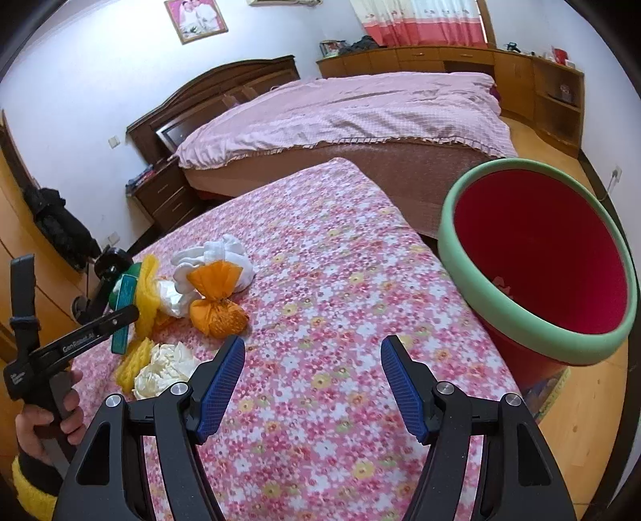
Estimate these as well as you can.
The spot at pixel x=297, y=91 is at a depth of 176.7 cm.
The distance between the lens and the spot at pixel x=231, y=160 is 112.8 cm.
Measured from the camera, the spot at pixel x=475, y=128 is 47.8 cm away.
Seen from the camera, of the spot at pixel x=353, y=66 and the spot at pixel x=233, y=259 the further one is the spot at pixel x=353, y=66.
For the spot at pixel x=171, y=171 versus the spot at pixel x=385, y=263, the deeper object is the spot at pixel x=171, y=171.
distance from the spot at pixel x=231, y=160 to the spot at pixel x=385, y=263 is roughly 119.4 cm
